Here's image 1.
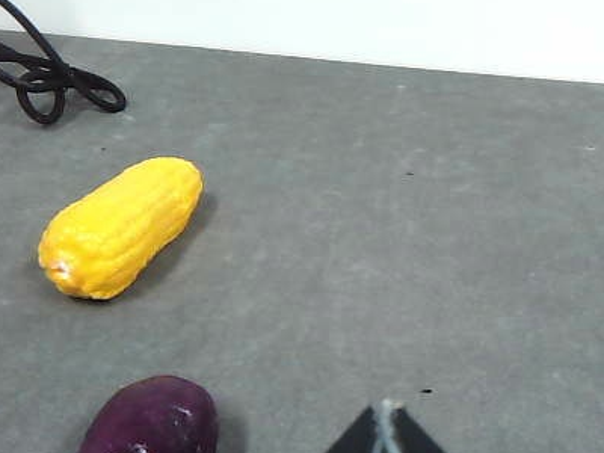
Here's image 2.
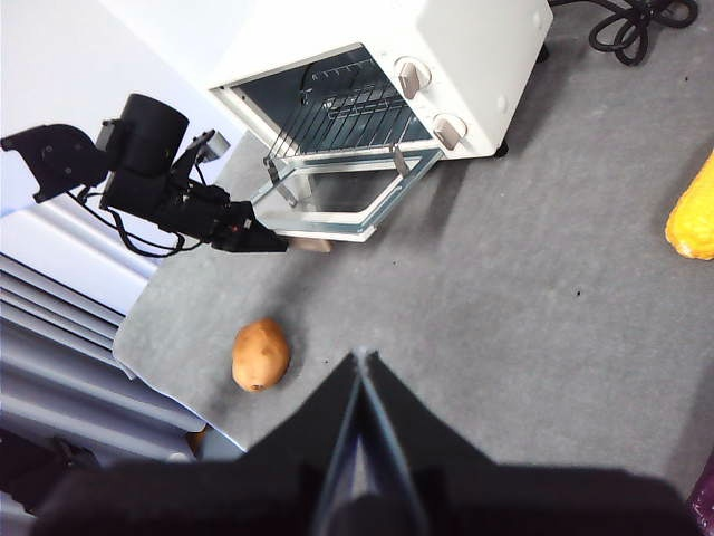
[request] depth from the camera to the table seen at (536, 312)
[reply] 0.446 m.
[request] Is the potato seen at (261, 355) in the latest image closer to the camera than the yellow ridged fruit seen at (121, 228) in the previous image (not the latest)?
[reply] No.
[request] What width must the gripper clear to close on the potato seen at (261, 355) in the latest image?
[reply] 0.067 m.
